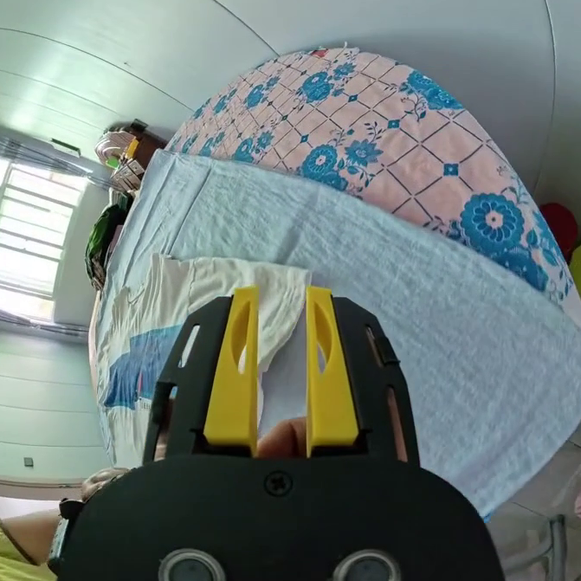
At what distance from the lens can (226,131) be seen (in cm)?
46.1

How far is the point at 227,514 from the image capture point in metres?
0.036

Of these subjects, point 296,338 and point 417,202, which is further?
point 296,338

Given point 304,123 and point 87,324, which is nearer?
point 304,123

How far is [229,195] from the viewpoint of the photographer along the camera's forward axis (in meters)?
0.368

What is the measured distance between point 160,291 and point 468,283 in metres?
0.471

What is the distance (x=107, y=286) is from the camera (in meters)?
0.826

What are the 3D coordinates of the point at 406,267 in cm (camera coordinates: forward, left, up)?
(17.7, -9.0, 1.8)

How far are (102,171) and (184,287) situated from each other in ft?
11.283

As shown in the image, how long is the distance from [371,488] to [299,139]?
363mm

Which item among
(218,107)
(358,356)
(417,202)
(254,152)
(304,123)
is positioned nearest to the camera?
(358,356)

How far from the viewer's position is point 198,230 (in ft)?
1.338

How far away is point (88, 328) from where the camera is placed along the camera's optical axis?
109.66 inches

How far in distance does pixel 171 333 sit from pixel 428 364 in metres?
0.388

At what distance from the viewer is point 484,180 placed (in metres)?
0.151

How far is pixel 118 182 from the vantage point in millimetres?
2184

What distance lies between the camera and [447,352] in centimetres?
14.5

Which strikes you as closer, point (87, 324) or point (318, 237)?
point (318, 237)

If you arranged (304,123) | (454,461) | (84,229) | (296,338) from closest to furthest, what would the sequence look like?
(454,461) → (296,338) → (304,123) → (84,229)

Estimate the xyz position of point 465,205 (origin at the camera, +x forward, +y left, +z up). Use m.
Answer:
(0.160, -0.141, 0.069)

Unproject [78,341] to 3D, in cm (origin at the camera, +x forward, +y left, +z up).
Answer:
(264.4, 308.0, -70.3)

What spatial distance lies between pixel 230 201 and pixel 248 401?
35.3 cm

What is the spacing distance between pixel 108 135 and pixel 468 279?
1924 millimetres
